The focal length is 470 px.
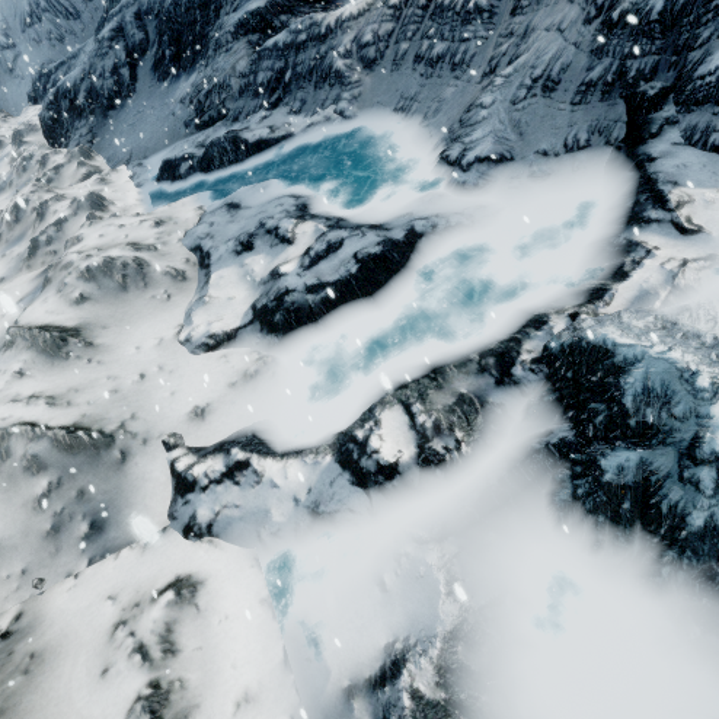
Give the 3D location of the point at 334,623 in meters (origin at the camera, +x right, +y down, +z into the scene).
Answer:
(-0.24, 2.34, 4.20)

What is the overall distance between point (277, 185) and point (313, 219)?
7.55 feet

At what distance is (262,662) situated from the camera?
4112 mm

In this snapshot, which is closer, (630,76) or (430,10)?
(630,76)

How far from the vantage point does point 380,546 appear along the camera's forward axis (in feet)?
14.8

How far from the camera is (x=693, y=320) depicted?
454cm

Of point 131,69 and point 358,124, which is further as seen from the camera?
point 131,69

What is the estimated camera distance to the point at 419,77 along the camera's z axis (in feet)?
29.5

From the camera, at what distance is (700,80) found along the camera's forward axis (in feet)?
18.5

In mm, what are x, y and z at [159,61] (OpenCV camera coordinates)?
(-6900, -10231, 15233)

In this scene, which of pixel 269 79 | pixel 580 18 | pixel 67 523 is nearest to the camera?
pixel 67 523

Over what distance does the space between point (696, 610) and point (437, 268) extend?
14.4 ft

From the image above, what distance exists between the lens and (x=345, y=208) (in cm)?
818

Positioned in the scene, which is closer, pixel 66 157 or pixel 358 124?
pixel 358 124

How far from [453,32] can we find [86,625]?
1057cm

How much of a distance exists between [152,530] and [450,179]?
633 centimetres

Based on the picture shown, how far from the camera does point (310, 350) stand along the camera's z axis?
638 centimetres

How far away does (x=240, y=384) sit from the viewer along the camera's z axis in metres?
6.23

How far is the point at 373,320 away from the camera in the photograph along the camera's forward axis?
6291 mm

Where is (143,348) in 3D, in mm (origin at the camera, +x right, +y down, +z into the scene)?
(-3411, -176, 7078)

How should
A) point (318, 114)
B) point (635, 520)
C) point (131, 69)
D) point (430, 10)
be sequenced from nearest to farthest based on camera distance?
point (635, 520)
point (430, 10)
point (318, 114)
point (131, 69)

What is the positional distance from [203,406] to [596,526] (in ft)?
15.1

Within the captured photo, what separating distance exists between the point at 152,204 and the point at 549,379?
11.2 m
